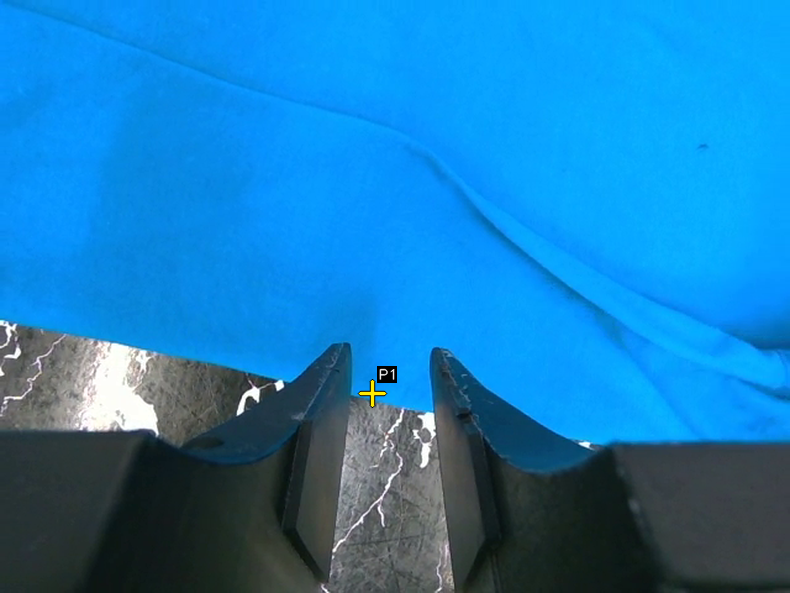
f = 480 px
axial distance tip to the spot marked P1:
2.4 cm
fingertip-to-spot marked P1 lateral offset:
left 0.9 cm
